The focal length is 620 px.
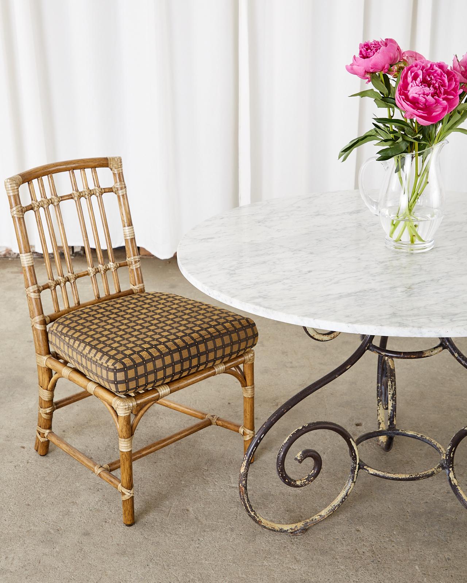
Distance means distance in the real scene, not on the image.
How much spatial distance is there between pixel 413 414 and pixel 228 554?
0.87m

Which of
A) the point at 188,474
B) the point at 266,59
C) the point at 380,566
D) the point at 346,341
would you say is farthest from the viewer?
the point at 266,59

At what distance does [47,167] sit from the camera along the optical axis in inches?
67.6

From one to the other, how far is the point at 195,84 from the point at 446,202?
179 cm

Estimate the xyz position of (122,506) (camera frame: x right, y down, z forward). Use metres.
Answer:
(-0.29, 0.57, 1.62)

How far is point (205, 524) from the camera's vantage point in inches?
62.9

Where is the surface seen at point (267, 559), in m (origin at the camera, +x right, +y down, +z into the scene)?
(0.08, 0.65, 1.49)

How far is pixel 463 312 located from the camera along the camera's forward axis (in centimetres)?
111

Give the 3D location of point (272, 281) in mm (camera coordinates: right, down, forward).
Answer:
(82, -21, 1283)

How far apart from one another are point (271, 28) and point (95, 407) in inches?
82.3

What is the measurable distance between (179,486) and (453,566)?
0.74 meters

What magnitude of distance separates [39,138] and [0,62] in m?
0.42

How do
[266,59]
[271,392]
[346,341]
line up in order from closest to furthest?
[271,392]
[346,341]
[266,59]

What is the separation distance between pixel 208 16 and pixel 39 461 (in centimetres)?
226

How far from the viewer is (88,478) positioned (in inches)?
69.9

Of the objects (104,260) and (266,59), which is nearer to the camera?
(266,59)

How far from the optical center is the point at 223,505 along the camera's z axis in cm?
167

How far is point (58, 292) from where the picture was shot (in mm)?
3414

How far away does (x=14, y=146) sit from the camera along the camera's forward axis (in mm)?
3270

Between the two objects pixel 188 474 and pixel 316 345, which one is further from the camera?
pixel 316 345

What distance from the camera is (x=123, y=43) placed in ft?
10.3

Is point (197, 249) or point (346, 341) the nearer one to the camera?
point (197, 249)

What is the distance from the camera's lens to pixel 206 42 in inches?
121
